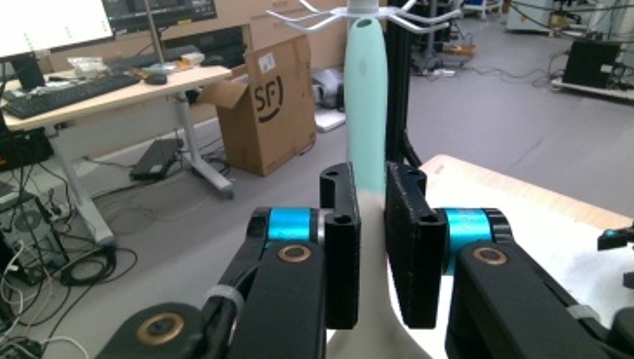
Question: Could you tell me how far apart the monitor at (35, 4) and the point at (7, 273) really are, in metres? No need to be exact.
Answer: 1.0

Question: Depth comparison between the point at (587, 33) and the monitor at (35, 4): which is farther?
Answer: point at (587, 33)

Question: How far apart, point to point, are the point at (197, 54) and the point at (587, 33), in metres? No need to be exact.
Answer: 3.1

